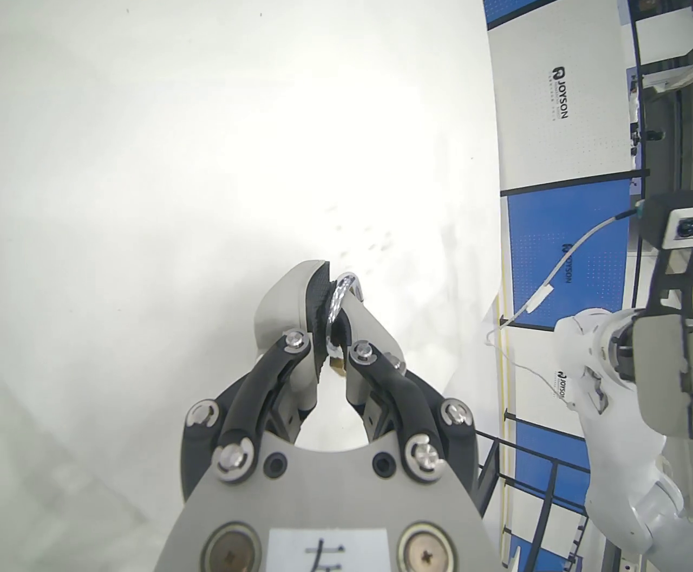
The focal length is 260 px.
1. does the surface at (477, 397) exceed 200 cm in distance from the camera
Yep.
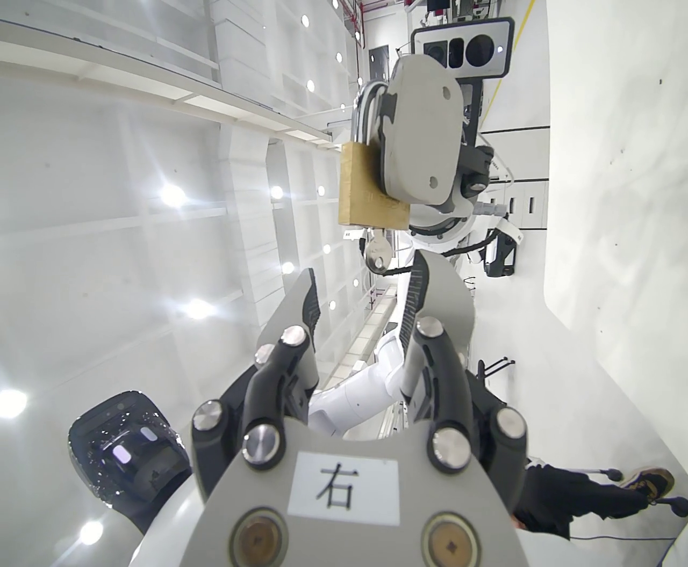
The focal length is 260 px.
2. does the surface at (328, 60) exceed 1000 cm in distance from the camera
Nope.
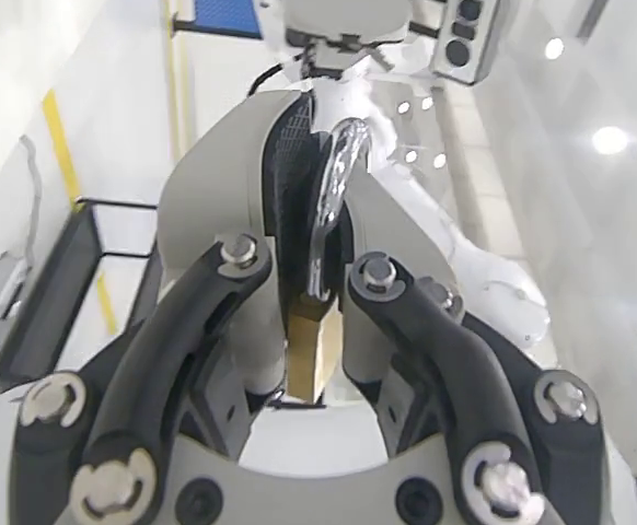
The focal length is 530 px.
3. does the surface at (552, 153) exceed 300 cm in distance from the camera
Yep.
